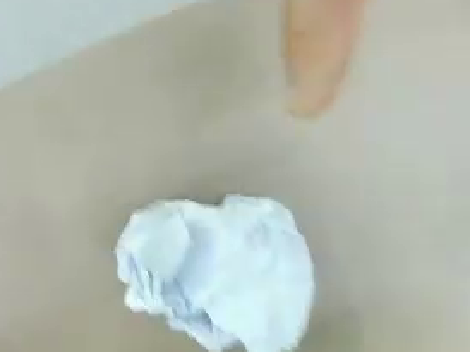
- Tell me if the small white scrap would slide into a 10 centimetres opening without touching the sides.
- Yes
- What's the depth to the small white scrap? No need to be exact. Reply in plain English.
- Its depth is about 17 centimetres.
